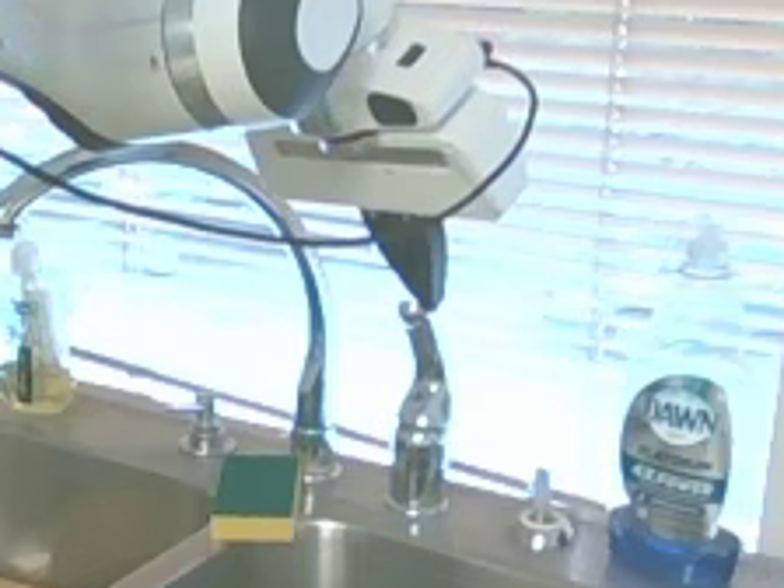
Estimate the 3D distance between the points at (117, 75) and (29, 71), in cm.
4.6
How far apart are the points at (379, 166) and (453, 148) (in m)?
0.075
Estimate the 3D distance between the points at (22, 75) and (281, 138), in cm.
22.9
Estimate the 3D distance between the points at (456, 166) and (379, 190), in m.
0.077
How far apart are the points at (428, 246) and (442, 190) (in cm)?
7.7
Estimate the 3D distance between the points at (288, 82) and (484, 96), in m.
0.155
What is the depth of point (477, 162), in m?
0.803
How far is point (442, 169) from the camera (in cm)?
82.8
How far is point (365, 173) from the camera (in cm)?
87.6
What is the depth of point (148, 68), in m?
0.725
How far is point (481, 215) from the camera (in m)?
0.838
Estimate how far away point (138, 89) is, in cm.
73.5
